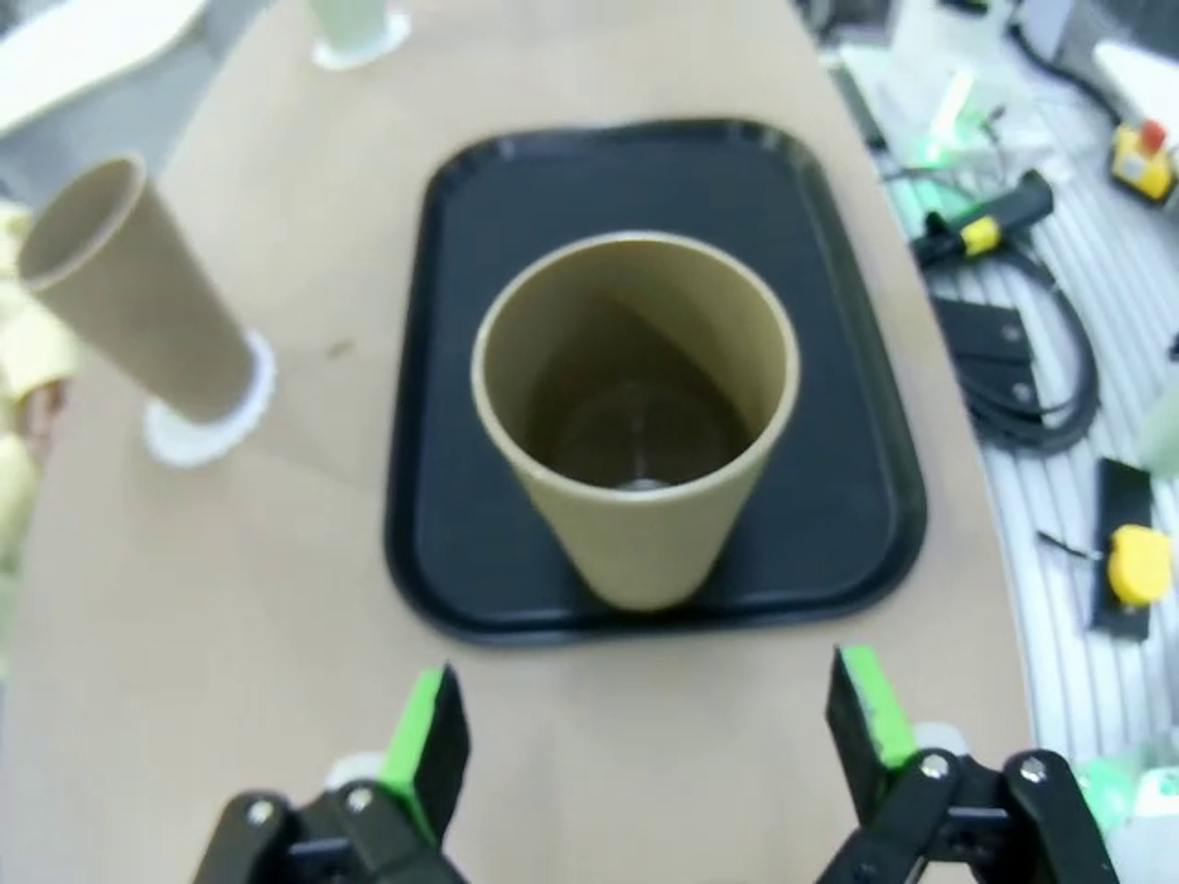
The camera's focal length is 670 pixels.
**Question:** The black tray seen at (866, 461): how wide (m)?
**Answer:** 0.265

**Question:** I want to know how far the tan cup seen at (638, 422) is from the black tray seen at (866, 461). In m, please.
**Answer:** 0.128

